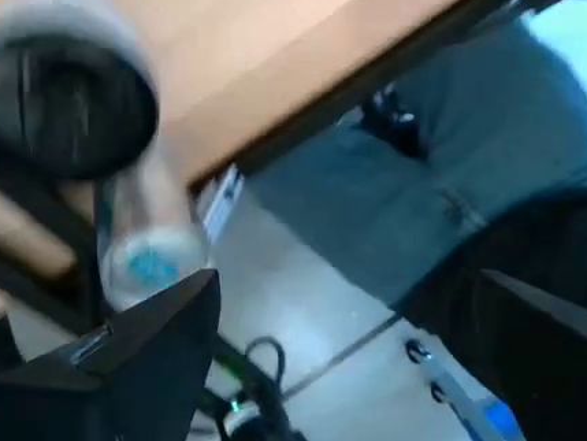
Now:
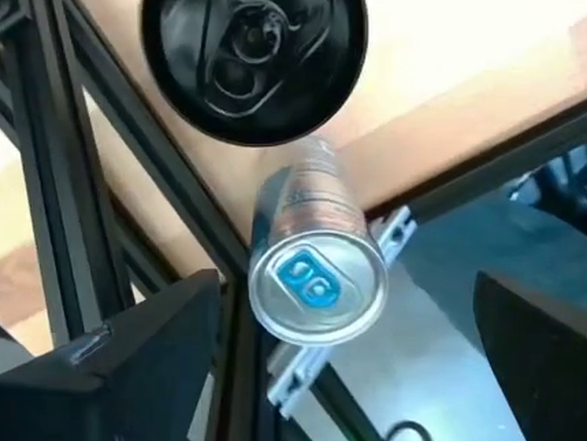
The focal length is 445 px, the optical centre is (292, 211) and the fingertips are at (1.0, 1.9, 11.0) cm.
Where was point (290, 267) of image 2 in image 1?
[131, 260]
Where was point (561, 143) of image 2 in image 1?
[364, 89]
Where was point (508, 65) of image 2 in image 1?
[304, 40]
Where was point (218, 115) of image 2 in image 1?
[50, 164]
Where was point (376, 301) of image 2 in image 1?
[210, 263]
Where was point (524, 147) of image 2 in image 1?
[333, 100]
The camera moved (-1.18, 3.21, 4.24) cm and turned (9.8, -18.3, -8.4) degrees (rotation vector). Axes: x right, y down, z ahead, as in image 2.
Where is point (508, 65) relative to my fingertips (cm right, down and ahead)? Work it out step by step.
Same point in image 1: (304, 40)
Lens distortion: small
With the camera's turn undone = (304, 40) rotated by (-9.8, 18.3, 8.4) degrees = (469, 129)
Shift in y = 129 − 65 = 64 px
Pixels from centre = 129 − 211 = -82 px
Depth = (focal length × move down − pixels from centre × move ahead) ÷ shift = (445 × 3.21 − (-82) × 4.24) ÷ 64 = (1428.45 − (-347.68)) ÷ 64 = 1776.13 ÷ 64 = 27.8 cm
Right of the camera = (x − centre x) × depth ÷ focal length = (508 − 292) × 27.8 ÷ 445 = 13.5 cm
Down from the camera = (y − centre y) × depth ÷ focal length = (65 − 211) × 27.8 ÷ 445 = -9.1 cm
From the fingertips = (right, down, depth) − fingertips = (13.5, -9.1, 27.8) − (1.0, 1.9, 11.0) = (12.5, -11.0, 16.8) cm
If I closed now, would that point be between the fingertips? no
